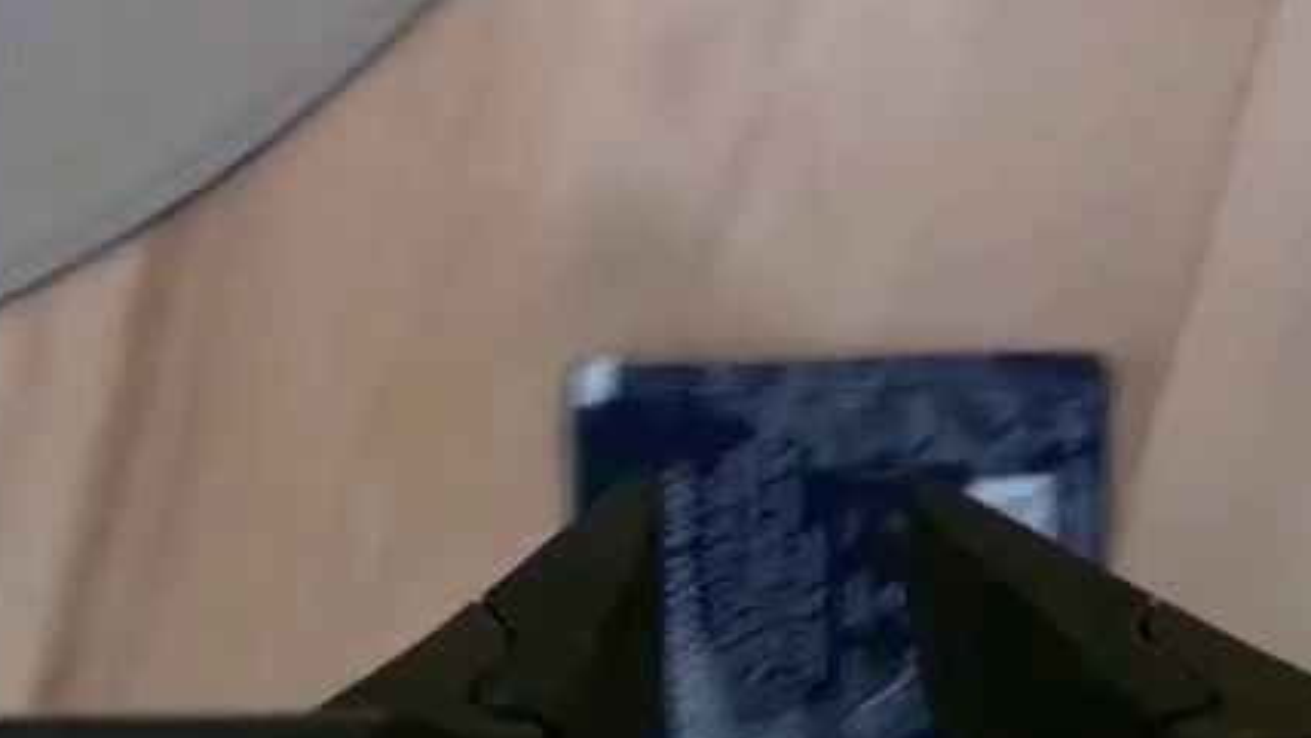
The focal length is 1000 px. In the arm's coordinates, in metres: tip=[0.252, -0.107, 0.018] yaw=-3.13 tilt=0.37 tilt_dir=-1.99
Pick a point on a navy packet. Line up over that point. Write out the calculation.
Navy packet: pixel (840, 503)
Spot straight below the gripper: (742, 496)
Error right in the image ≈ 0.014 m
Error up in the image ≈ -0.001 m
Image right, in the arm's axes = (cos(yaw), sin(yaw)) = (cos(-3.13), sin(-3.13)) = (-1.000, -0.012)
Image up, in the arm's axes = (-sin(yaw), cos(yaw)) = (0.012, -1.000)
Move = error right * image right + error up * image up = 0.014 * (-1.000, -0.012) + (-0.001) * (0.012, -1.000) = (-0.014, 0.001) m
Target = tip + move = (0.252, -0.107) + (-0.014, 0.001) = (0.238, -0.106) m
Length of the move = sqrt((-0.014)^2 + 0.001^2) = 0.014 m
Lined up before the move (within 0.02 m)? 0.014 < 0.02, so yes
